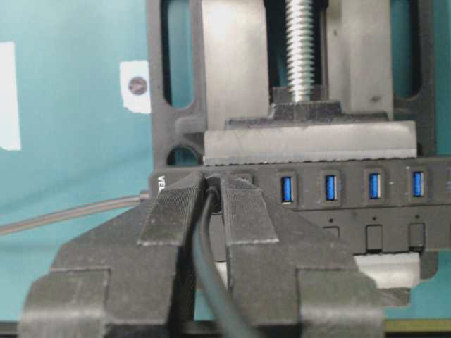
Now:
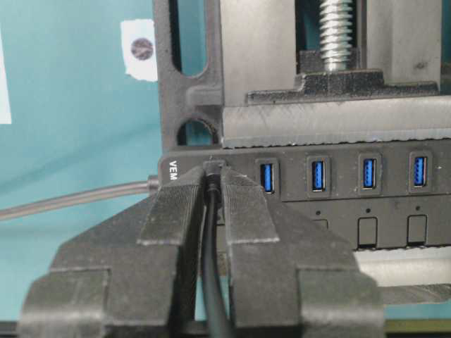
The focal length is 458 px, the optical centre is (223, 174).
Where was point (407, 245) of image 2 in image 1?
[367, 252]
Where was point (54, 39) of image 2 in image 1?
[62, 77]
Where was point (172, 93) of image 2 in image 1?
[163, 123]
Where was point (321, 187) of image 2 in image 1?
[290, 200]
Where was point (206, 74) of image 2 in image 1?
[192, 107]
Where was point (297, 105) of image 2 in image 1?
[268, 130]
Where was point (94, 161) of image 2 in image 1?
[92, 183]
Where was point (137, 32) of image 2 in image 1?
[133, 72]
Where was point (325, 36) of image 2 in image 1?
[291, 73]
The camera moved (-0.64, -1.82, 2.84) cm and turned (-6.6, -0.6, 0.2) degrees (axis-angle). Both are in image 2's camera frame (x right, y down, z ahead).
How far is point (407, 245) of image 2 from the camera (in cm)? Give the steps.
Match in image 1: (367, 252)
Lens distortion: small
With the camera's turn undone = (367, 252) rotated by (6.6, 0.6, -0.2) degrees = (371, 198)
Parallax in y = 198 - 245 = -47 px
Pixels from centre = 198 - 174 = 24 px
Depth = (focal length * move down - pixels from centre * move ahead) / parallax = (458 * (-1.82) - 24 * 2.84) / (-47) = (-833.56 - 68.16) / (-47) = -901.72 / (-47) = 19.2 cm
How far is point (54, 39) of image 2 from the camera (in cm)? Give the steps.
Match in image 1: (62, 77)
Lens distortion: small
With the camera's turn undone = (62, 77) rotated by (6.6, 0.6, -0.2) degrees = (62, 21)
Parallax in y = 21 - 39 = -18 px
Pixels from centre = 21 - 174 = -153 px
Depth = (focal length * move down - pixels from centre * move ahead) / parallax = (458 * (-1.82) - (-153) * 2.84) / (-18) = (-833.56 - (-434.52)) / (-18) = -399.04 / (-18) = 22.2 cm
